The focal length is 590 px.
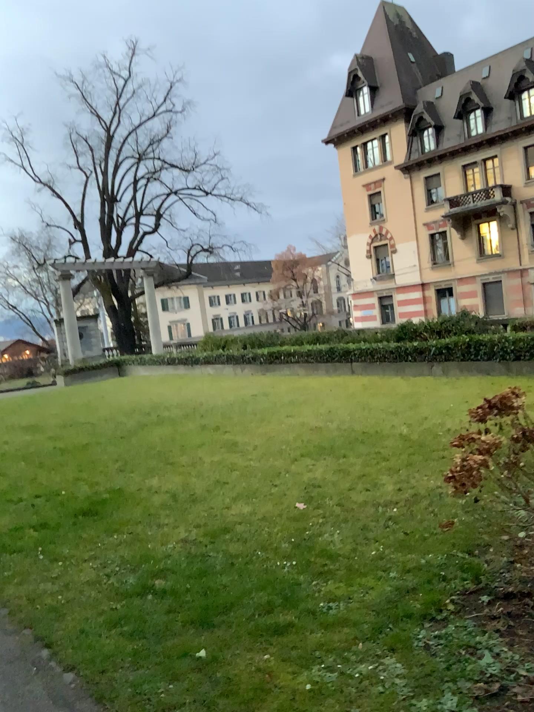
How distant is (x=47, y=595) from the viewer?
3619 millimetres

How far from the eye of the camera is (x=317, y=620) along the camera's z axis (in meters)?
2.89

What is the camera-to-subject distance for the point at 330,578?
3.33 m

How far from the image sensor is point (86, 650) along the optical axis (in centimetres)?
290

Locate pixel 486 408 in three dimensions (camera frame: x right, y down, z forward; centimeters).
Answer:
(115, 32, 309)

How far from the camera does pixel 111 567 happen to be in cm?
389

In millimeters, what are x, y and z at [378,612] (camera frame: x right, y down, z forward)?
(549, 1286, 2891)

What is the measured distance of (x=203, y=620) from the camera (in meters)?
3.07

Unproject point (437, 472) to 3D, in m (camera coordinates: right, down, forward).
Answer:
(1.42, 1.04, 4.93)

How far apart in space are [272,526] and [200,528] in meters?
0.56

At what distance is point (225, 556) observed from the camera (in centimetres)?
385

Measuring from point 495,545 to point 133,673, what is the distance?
1802 mm

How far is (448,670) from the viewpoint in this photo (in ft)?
7.83

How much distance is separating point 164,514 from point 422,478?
2.13m

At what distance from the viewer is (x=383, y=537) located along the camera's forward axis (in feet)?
12.4
